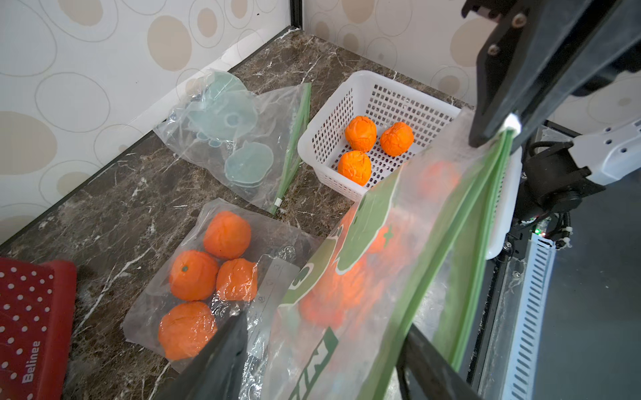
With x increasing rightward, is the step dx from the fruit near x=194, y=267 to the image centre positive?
yes
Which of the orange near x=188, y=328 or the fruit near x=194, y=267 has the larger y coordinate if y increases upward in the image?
the fruit
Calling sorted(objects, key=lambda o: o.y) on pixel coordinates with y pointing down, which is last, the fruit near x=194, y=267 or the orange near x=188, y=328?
the orange
